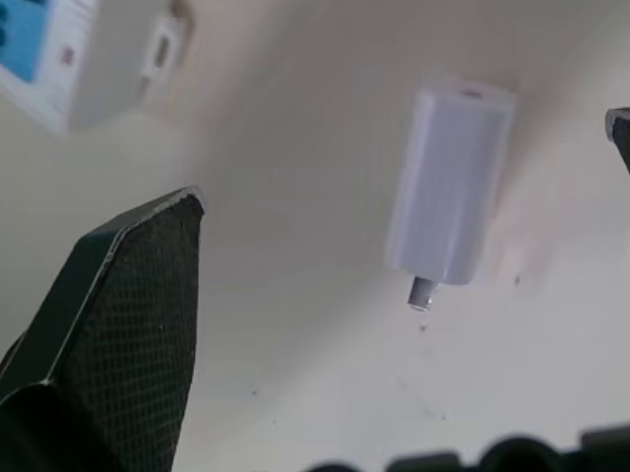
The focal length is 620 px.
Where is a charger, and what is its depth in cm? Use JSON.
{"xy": [455, 154], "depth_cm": 16.5}
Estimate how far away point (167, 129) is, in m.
0.208
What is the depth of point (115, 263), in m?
0.074
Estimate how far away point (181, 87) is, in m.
0.203
